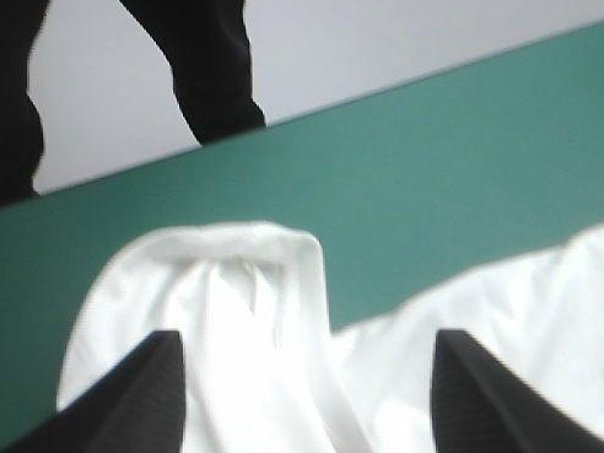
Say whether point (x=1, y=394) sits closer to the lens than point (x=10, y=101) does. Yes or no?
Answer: Yes.
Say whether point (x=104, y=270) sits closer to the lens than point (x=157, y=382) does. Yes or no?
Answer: No.
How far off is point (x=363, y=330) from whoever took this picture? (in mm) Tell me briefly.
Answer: Point (x=363, y=330) sits 324 millimeters from the camera.
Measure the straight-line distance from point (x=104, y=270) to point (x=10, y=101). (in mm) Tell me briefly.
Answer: The direct distance between point (x=104, y=270) and point (x=10, y=101) works out to 579 millimeters.
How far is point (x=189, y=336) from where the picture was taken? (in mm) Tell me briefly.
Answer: Relative to the camera, point (x=189, y=336) sits at a depth of 314 millimeters.
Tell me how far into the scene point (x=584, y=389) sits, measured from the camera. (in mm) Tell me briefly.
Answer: The distance between the lens and point (x=584, y=389) is 312 millimeters.
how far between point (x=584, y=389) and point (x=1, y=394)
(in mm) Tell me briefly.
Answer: The real-world distance between point (x=584, y=389) and point (x=1, y=394) is approximately 285 millimeters.
